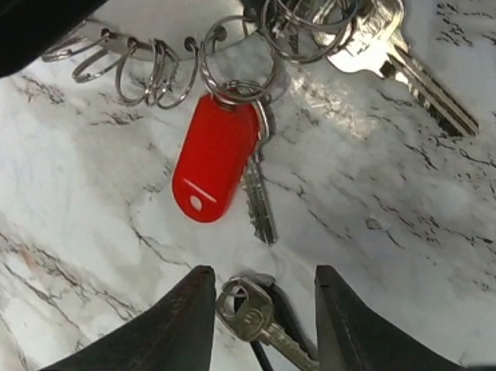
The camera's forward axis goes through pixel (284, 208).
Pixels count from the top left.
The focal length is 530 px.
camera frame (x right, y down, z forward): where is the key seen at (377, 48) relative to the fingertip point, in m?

(0.031, -0.062, -0.009)

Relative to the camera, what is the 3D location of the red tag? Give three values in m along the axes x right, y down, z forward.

(-0.019, -0.022, 0.160)

